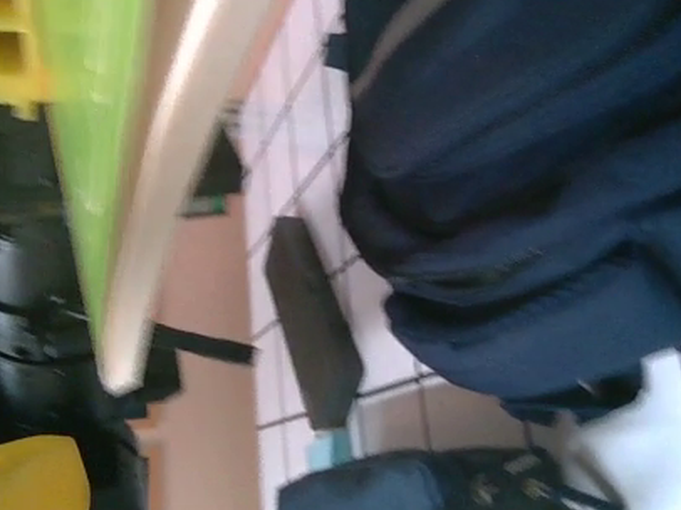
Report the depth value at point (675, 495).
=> 22.6cm
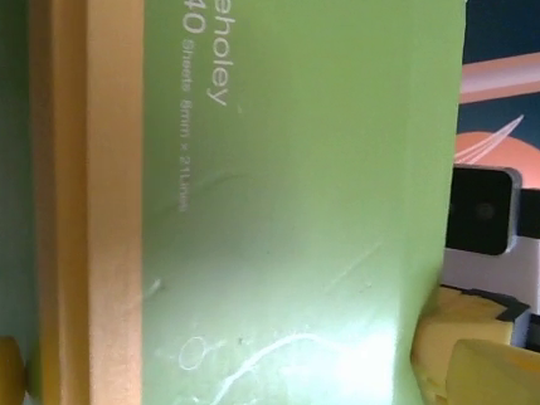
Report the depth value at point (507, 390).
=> 8.1cm
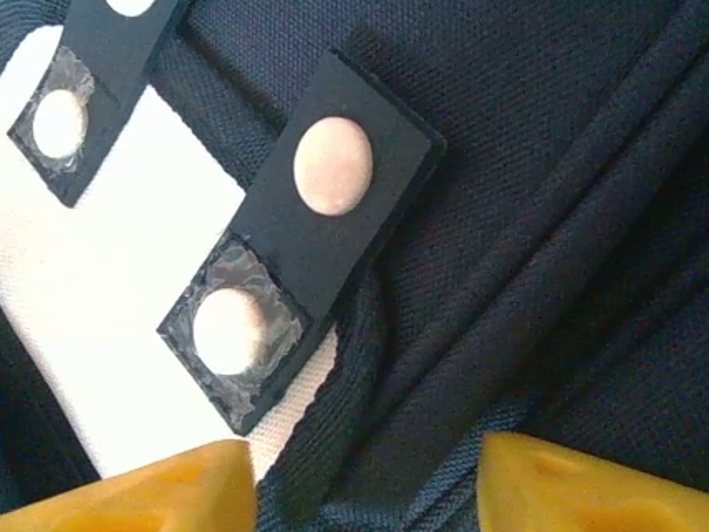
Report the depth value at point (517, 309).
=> 9.0cm
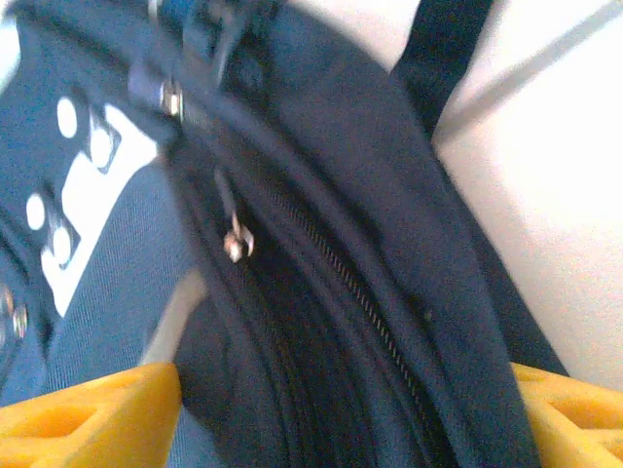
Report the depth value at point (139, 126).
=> 16.5cm
